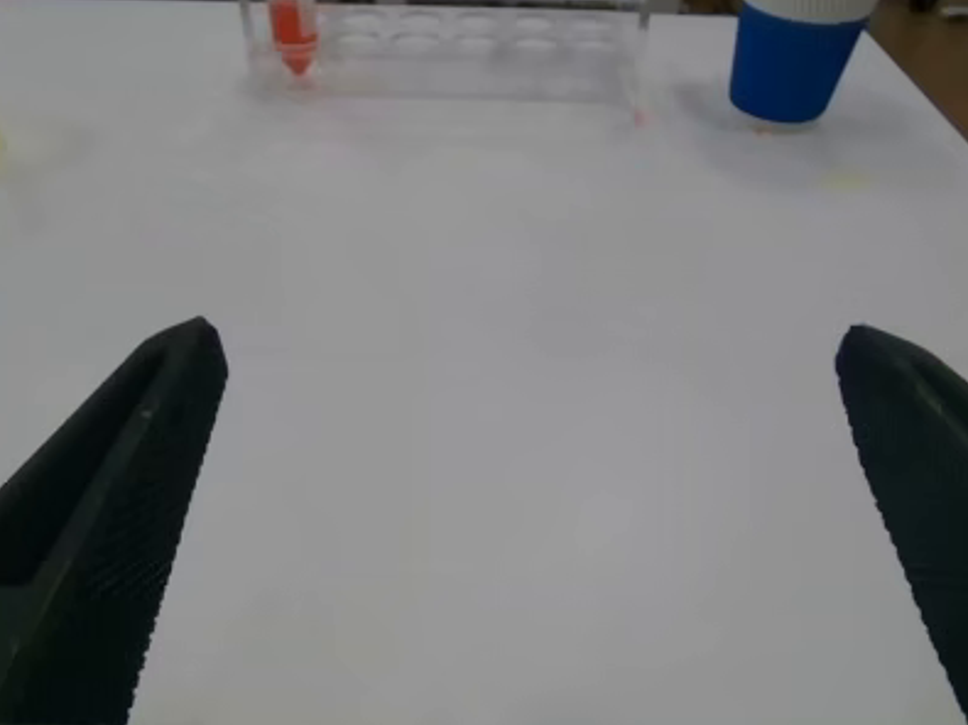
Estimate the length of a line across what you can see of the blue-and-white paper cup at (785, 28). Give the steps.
Actual size ≈ 6.5 cm
Endpoints: (737, 23), (857, 37)
Apparent size = √((857 − 737)² + (37 − 23)²) = 121 px
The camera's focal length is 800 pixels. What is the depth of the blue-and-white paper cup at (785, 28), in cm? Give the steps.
Distance = focal length × actual size ÷ apparent size = 800 × 6.5 ÷ 121 = 43.0 cm
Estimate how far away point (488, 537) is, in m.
0.270
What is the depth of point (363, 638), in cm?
24.3
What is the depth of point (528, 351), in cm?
33.8
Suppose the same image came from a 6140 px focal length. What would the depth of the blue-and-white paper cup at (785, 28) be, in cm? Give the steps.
Distance = focal length × actual size ÷ apparent size = 6140 × 6.5 ÷ 121 = 329.8 cm
